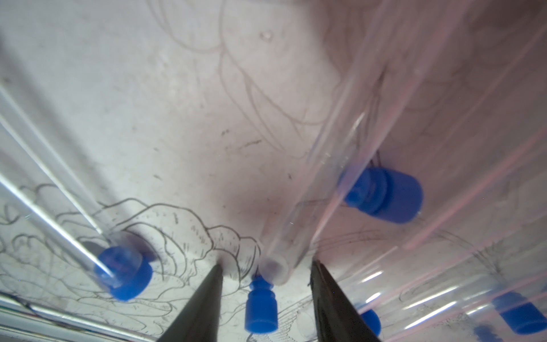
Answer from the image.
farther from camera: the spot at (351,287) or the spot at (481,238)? The spot at (351,287)
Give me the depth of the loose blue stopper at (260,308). 87 mm
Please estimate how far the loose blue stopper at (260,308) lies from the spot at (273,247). 27 mm
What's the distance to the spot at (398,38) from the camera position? 46 mm
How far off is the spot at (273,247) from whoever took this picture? 88 mm
